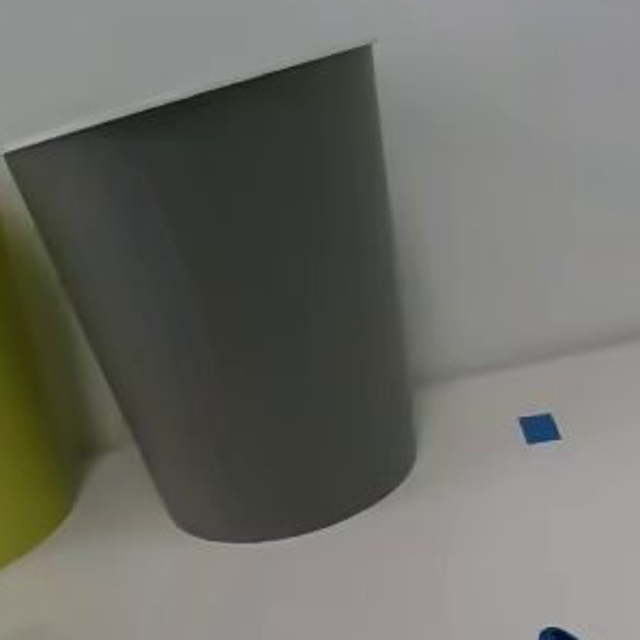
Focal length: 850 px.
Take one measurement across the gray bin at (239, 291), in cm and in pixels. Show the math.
Real span ≈ 16.2 cm
Edge pixels: (99, 359), (393, 271)
Span in the image = √((393 − 99)² + (359 − 271)²) = 307 px
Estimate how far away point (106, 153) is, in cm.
36.4
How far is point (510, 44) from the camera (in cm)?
50.0
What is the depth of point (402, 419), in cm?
47.2
